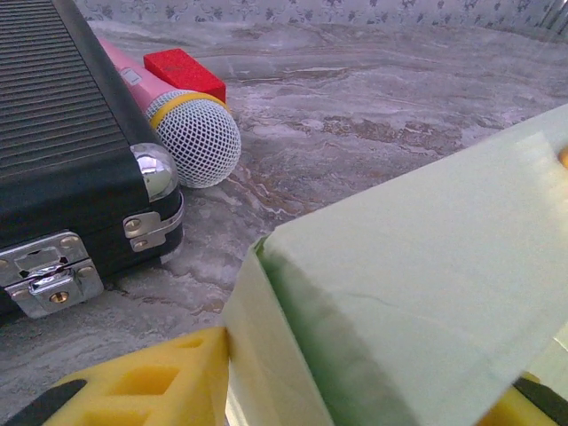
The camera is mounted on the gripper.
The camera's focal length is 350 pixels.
- The pink microphone located at (195, 137), left of the hand or right of it? Format: JSON
- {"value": "left"}
- How much do the fingers need to go left or right to get in line with the black case located at (62, 151) in centimetres? Format: JSON Positive means right.
- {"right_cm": -8.0}
- In the robot's wrist image, does the tool tip move up or down to aim at the paper box located at (417, 293)? Format: JSON
- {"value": "up"}
- From the jaws, how far left or right is the paper box located at (417, 293) in centimetres? Format: JSON Positive means right.
- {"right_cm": 2.3}
- Tell me whether the jaws would still fall short of the small red block located at (182, 71) once pushed 7.8 cm along their axis. Format: JSON
- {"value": true}
- In this wrist-cam shot, is the small red block located at (182, 71) on the left or the right side of the fingers? Format: JSON
- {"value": "left"}
- How far ahead of the fingertips is the pink microphone located at (195, 137), measured along the gripper's pointing direction in centimetres? Format: JSON
- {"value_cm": 9.9}
- gripper pushed 3 cm where it points... still short of the black case located at (62, 151)? Format: JSON
- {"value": true}
